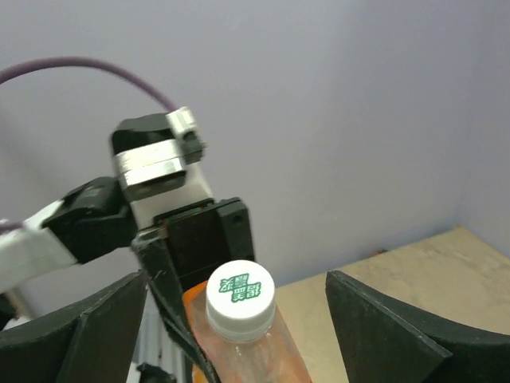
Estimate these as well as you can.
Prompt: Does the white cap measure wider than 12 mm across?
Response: Yes.

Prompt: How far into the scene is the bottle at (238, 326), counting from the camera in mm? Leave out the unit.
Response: 145

